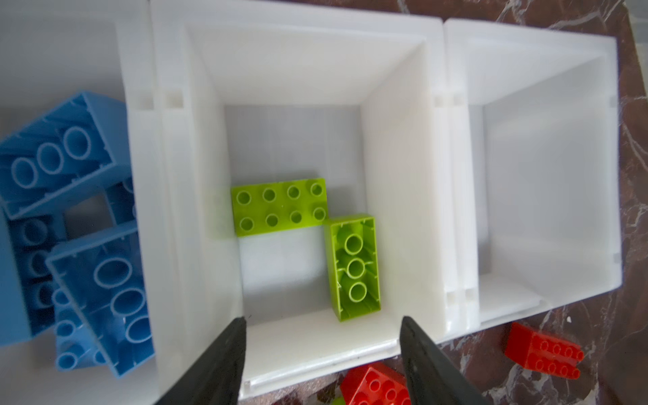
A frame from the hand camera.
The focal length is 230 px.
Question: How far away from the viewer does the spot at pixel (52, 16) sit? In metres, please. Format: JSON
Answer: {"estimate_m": 0.072}

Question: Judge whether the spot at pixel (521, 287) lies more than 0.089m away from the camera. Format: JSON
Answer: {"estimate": true}

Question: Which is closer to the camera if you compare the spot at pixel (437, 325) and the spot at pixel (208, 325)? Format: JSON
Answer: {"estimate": "spot at pixel (208, 325)"}

